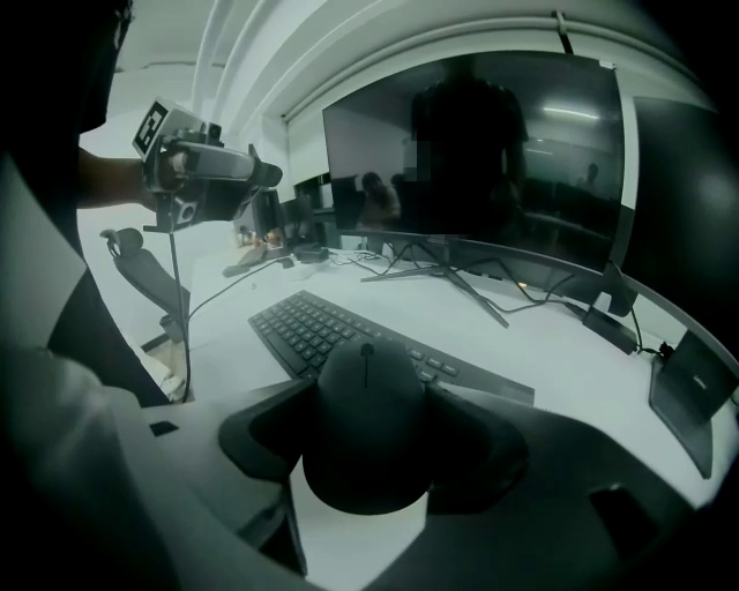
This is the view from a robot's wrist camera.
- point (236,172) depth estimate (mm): 112
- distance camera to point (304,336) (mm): 241
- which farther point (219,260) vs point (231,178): point (219,260)
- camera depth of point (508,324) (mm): 251
